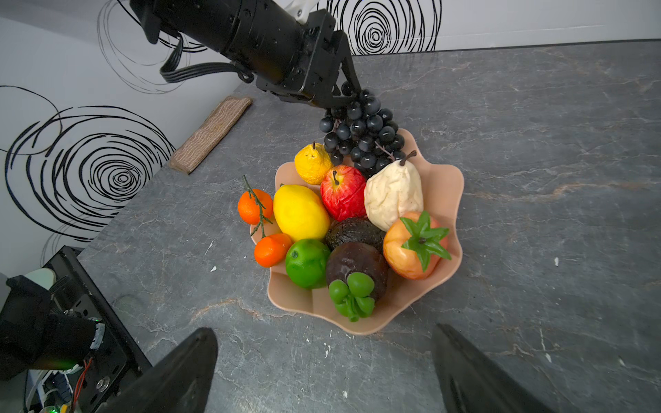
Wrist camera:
camera to the surface at [364, 261] distance pls
Roughly is fine. 21 cm
Quick one: depth of the surface at [307, 235]? Roughly is fine. 28 cm
What's the spatial distance between the surface at [448, 346] and the fruit bowl near [443, 186]? Roughly is fine. 21 cm
Which is nearer to the camera, would you say: the surface at [485, 134] or the surface at [282, 229]? the surface at [282, 229]
